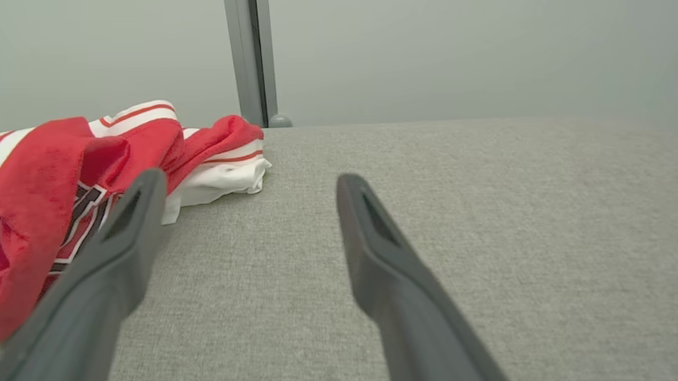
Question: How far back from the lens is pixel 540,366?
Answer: Around 213 millimetres

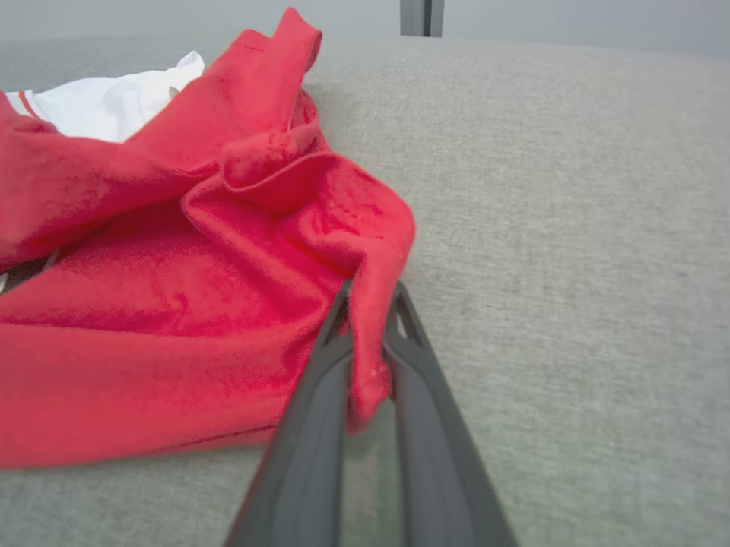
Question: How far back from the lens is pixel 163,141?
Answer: Around 150 millimetres

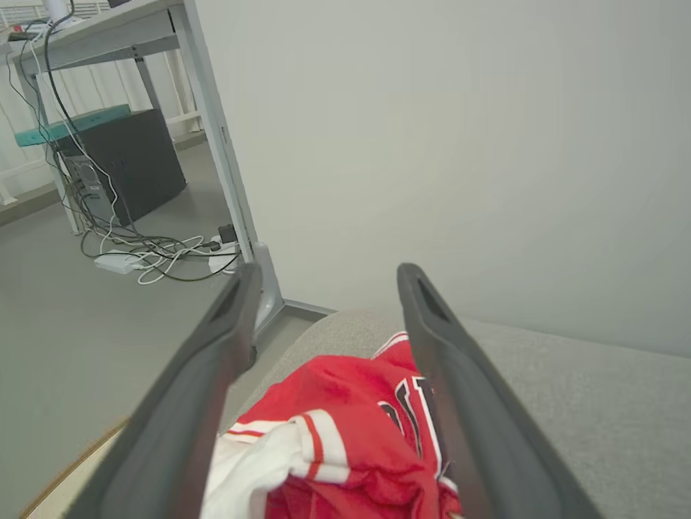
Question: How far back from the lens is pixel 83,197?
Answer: Around 1529 millimetres

